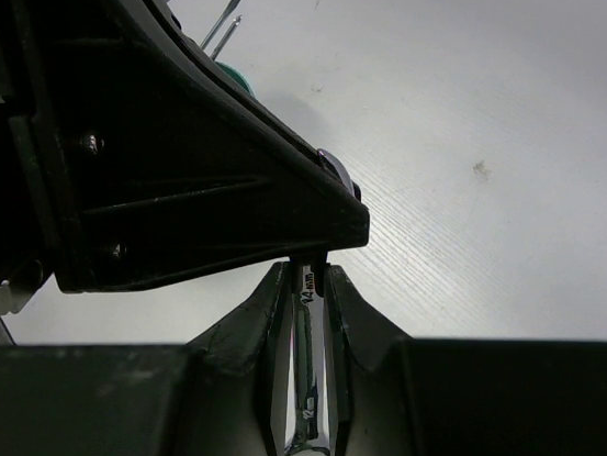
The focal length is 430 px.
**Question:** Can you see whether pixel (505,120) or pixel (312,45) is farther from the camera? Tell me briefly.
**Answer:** It's pixel (312,45).

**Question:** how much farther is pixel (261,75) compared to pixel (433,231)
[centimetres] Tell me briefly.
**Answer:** Depth difference is 11.2cm.

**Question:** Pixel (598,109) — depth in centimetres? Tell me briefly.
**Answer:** Approximately 39.4cm.

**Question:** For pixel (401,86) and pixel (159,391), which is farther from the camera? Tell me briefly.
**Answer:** pixel (401,86)

